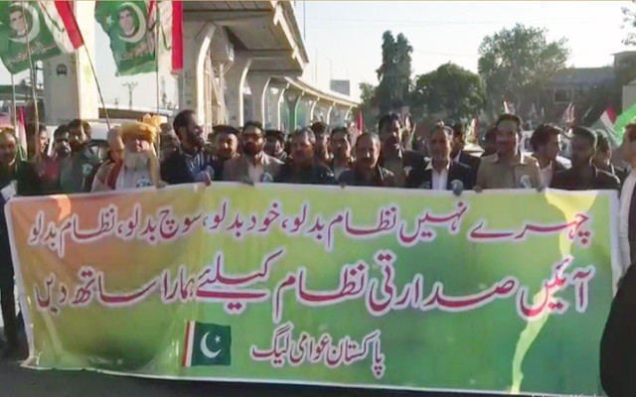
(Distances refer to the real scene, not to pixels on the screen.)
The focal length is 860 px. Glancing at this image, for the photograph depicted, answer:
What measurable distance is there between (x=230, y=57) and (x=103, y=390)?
1317 inches

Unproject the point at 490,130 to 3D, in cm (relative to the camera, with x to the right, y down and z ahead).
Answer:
(146, -58, 731)

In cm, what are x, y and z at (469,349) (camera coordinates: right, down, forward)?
(82, 82, 467)

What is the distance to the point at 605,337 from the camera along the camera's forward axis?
2215 millimetres

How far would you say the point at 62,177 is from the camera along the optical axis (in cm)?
664

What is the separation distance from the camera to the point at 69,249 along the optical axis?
17.0ft

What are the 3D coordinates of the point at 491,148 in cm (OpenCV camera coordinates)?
(147, -43, 732)

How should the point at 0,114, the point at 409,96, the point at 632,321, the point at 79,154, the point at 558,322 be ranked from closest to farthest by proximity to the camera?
the point at 632,321 → the point at 558,322 → the point at 79,154 → the point at 0,114 → the point at 409,96

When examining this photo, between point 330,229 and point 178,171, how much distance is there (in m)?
1.67

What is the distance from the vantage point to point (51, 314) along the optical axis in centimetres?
525

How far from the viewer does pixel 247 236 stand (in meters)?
4.80

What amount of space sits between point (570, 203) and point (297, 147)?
1.89 m

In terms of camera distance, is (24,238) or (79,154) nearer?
(24,238)

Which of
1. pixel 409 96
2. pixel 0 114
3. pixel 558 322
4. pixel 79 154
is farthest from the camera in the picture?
pixel 409 96

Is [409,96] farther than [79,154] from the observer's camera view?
Yes

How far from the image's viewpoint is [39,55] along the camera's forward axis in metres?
8.97

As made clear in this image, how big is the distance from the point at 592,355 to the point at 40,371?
133 inches

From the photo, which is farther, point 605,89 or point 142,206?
point 605,89

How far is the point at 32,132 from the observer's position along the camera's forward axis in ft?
27.8

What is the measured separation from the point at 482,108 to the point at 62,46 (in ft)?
181

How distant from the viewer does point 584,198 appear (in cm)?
464

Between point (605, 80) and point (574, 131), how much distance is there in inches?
2822

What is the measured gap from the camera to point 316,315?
4.74m
